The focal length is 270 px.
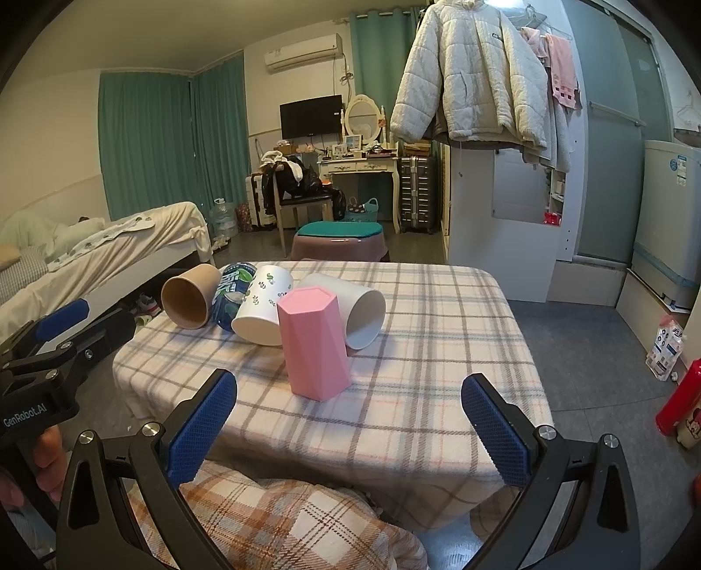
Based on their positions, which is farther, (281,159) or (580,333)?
(281,159)

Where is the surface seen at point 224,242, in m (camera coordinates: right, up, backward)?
(-1.276, 0.525, -2.491)

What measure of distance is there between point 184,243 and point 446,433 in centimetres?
185.4

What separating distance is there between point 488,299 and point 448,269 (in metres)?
0.120

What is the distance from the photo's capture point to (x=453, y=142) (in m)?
0.943

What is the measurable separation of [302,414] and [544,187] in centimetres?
163.0

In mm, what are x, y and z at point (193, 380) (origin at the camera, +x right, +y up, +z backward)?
(-186, -102, -268)

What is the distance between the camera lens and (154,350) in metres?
0.316

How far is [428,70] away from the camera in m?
0.740

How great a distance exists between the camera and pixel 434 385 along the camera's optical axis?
0.248 meters

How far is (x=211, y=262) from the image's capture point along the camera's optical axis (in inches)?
71.10

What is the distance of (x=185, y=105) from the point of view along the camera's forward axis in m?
2.535

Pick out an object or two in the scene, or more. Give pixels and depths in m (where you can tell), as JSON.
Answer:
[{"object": "plain white cup", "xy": [356, 312]}, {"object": "brown cup", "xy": [190, 302], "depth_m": 0.402}, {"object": "red bottle", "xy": [677, 404]}]

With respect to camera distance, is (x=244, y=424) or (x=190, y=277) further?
(x=190, y=277)

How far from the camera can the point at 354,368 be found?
28.3 cm

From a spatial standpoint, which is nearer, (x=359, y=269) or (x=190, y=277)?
(x=190, y=277)

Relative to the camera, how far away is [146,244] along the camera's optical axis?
1.238 m

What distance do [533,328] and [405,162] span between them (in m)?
1.724
